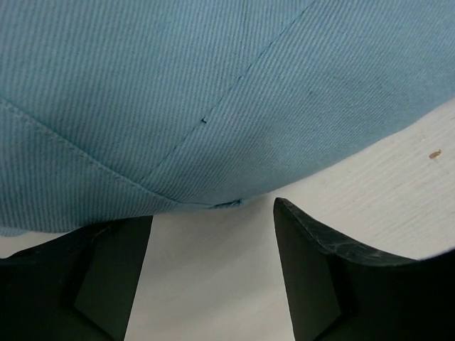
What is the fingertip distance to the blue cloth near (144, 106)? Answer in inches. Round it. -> 3 in
